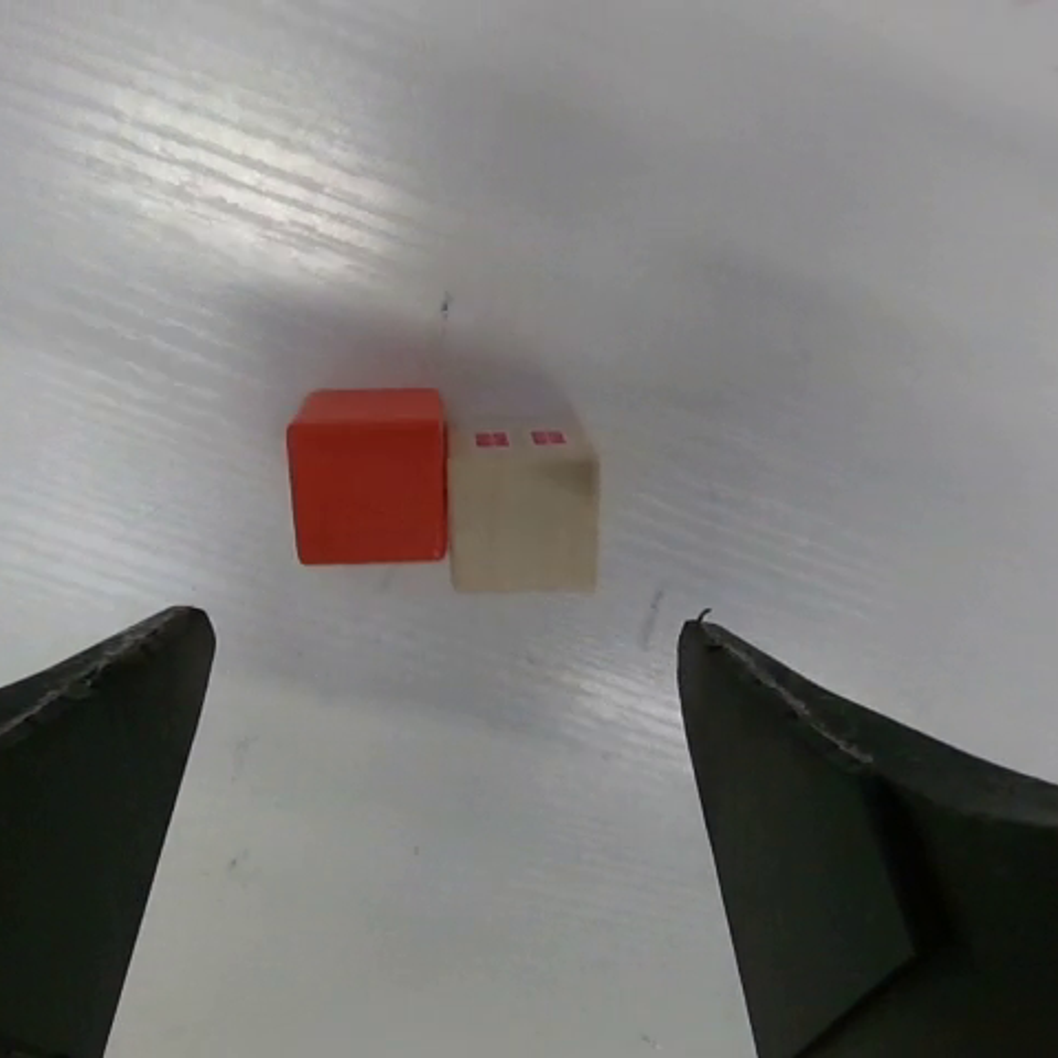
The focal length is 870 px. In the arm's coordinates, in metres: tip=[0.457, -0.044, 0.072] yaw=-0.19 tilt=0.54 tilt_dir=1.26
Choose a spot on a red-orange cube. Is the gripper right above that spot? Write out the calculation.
Red-orange cube: at (364, 446)
Going straight down, the gripper lands at: (435, 571)
Gap right in the image ~ -0.013 m
Gap up in the image ~ 0.026 m
Image right, in the arm's axes = (cos(yaw), sin(yaw)) = (cos(-0.19), sin(-0.19)) = (0.982, -0.189)
Image up, in the arm's axes = (-sin(yaw), cos(yaw)) = (0.189, 0.982)
Move = gap right * image right + gap up * image up = -0.013 * (0.982, -0.189) + 0.026 * (0.189, 0.982) = (-0.008, 0.028) m
New position = tip + move = (0.457, -0.044) + (-0.008, 0.028) = (0.449, -0.016) m
Distance to move = sqrt((-0.008)**2 + 0.028**2) = 0.029 m
Lined up (within 0.02 m)? 0.029 >= 0.02, so no
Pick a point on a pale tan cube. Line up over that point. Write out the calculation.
Pale tan cube: at (525, 479)
Going straight down, the gripper lands at: (435, 571)
Gap right in the image ~ 0.018 m
Gap up in the image ~ 0.019 m
Image right, in the arm's axes = (cos(yaw), sin(yaw)) = (cos(-0.19), sin(-0.19)) = (0.982, -0.189)
Image up, in the arm's axes = (-sin(yaw), cos(yaw)) = (0.189, 0.982)
Move = gap right * image right + gap up * image up = 0.018 * (0.982, -0.189) + 0.019 * (0.189, 0.982) = (0.021, 0.015) m
New position = tip + move = (0.457, -0.044) + (0.021, 0.015) = (0.478, -0.029) m
Distance to move = sqrt(0.021**2 + 0.015**2) = 0.026 m
Already lined up (within 0.02 m)? 0.026 >= 0.02, so no
